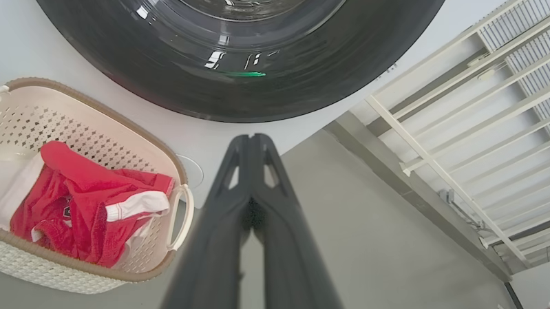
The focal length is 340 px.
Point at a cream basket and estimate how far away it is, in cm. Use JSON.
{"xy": [32, 111], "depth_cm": 46.7}
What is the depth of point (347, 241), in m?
1.187
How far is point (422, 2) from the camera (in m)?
0.389
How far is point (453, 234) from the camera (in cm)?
203.1
